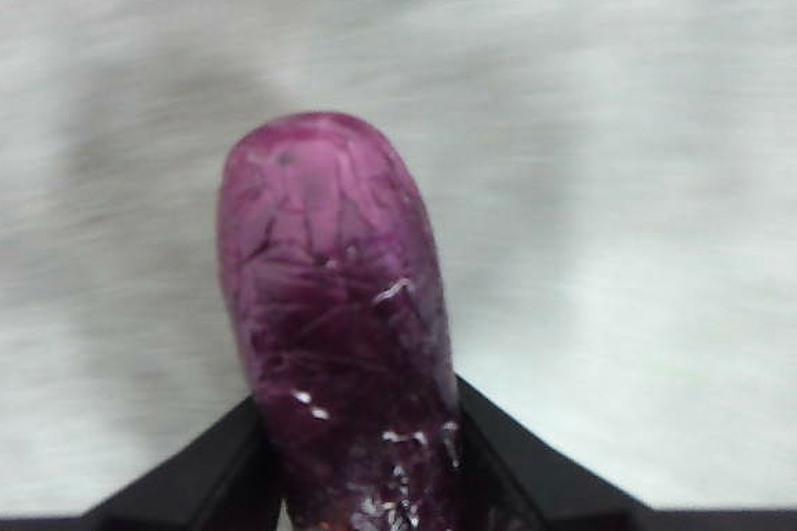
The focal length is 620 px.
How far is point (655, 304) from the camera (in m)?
0.151
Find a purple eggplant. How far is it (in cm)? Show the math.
Location: (344, 351)
Endpoints: (249, 378), (446, 339)
Size in pixels = √((446 − 249)² + (378 − 339)²) = 201 px
True size ≈ 3.1 cm
Depth = focal length × true size ÷ size in pixels = 620 × 3.1 ÷ 201 = 9.6 cm
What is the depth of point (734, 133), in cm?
14.4
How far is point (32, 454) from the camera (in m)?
0.143
